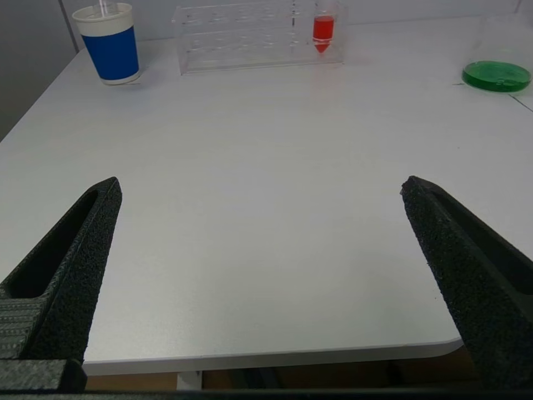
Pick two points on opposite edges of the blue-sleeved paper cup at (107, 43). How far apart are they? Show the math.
Actual span ≈ 7.0 cm
Edges: (88, 53), (134, 32)
Apparent span = √((134 - 88)² + (53 - 32)²) = 51 px
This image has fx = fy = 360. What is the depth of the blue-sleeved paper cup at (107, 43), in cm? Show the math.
Distance from the camera = focal length · actual span / apparent span = 360 · 7.0 / 51 = 49.4 cm
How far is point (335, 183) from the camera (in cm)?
32.2
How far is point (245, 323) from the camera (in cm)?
22.7
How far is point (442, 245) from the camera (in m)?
0.098
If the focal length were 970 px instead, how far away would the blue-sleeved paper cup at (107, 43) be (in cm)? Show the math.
Distance from the camera = focal length · actual span / apparent span = 970 · 7.0 / 51 = 133.1 cm
